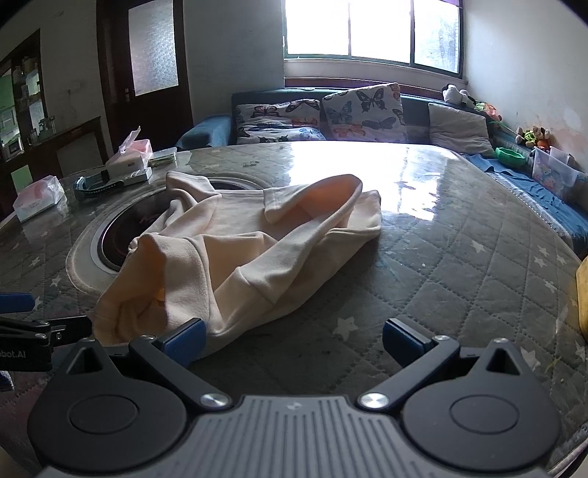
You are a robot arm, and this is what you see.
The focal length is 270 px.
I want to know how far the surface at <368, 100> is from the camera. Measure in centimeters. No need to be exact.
About 176 centimeters.
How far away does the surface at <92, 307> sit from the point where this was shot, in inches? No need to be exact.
8 inches or so.
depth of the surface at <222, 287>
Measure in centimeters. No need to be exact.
Maybe 20 centimeters.
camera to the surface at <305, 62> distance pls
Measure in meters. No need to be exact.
I'd say 2.22 meters.
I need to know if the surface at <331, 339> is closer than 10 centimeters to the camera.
No
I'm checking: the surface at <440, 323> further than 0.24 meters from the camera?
No
